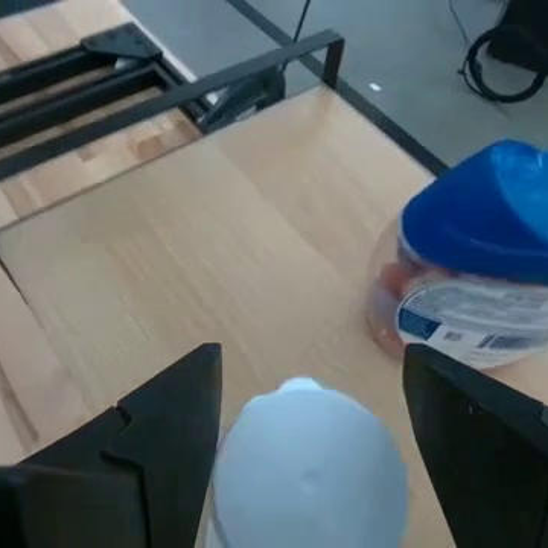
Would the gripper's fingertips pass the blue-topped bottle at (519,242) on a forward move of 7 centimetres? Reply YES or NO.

YES

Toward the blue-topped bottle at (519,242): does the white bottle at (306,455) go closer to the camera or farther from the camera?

farther

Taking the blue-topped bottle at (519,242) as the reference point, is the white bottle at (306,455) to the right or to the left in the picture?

left

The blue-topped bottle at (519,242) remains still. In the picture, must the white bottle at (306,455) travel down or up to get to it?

up

